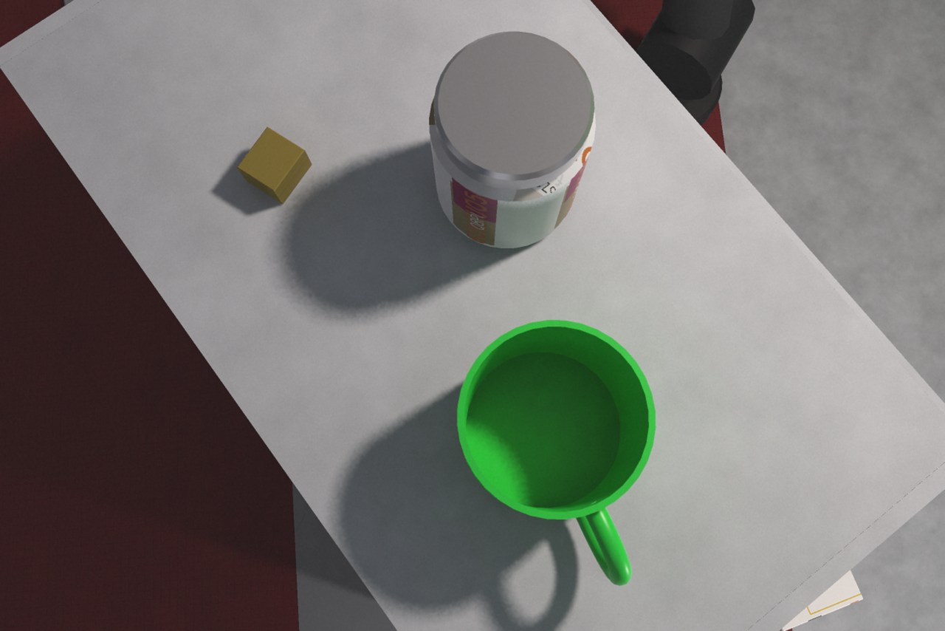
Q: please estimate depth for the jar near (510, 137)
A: 358 mm.
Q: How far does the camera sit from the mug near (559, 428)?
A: 429 mm.
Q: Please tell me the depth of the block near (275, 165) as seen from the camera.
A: 440 mm.
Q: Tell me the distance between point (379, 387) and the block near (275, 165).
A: 130 mm.
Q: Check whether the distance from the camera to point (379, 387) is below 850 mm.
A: Yes.
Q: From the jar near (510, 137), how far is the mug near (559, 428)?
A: 155 mm.
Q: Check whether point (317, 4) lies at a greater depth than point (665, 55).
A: No.
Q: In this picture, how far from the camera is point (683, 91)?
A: 882 mm.
